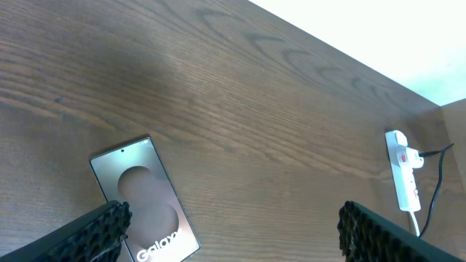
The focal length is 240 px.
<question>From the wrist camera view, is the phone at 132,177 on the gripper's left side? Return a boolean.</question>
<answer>True</answer>
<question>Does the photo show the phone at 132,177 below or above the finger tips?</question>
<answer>Above</answer>
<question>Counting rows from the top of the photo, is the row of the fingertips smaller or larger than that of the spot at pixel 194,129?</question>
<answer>Larger</answer>
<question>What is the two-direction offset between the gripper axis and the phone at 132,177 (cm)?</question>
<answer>12.6 centimetres to the left; 10.6 centimetres down</answer>
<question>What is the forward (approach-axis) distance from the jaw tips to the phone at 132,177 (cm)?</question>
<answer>Around 16.4 centimetres</answer>
